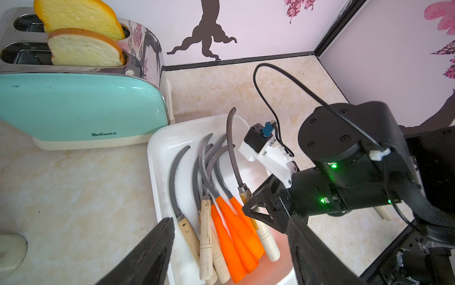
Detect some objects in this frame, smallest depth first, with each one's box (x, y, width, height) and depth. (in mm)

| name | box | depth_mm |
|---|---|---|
| bread slice | [48, 28, 77, 39] | 230 |
| turquoise toaster | [0, 8, 173, 142] | 246 |
| bread slice | [34, 0, 91, 41] | 252 |
| white plastic tray | [147, 115, 146, 170] | 380 |

